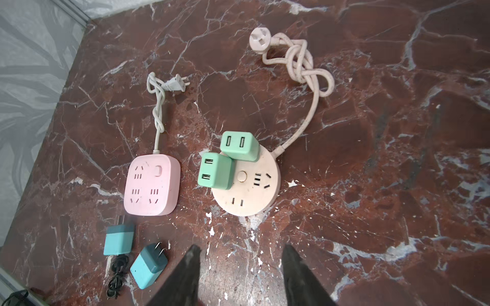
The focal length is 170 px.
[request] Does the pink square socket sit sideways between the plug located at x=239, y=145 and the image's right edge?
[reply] No
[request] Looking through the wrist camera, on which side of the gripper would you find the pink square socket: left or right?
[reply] Left
